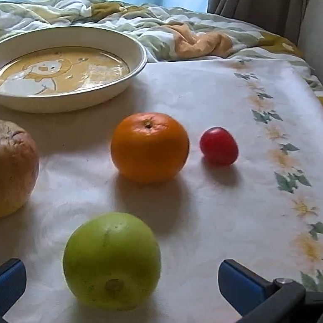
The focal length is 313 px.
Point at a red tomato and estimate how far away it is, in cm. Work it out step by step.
Pixel: (218, 145)
Edges: (212, 127), (226, 167)
Size in pixels = √((226 - 212)² + (167 - 127)²) = 42 px
Actual size ≈ 3.5 cm
Depth = focal length × actual size / size in pixels = 313 × 3.5 / 42 = 26.1 cm
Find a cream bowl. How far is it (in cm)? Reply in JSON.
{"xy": [137, 71], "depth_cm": 28.8}
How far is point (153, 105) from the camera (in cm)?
30.9
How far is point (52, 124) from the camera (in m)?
0.28
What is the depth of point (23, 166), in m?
0.18
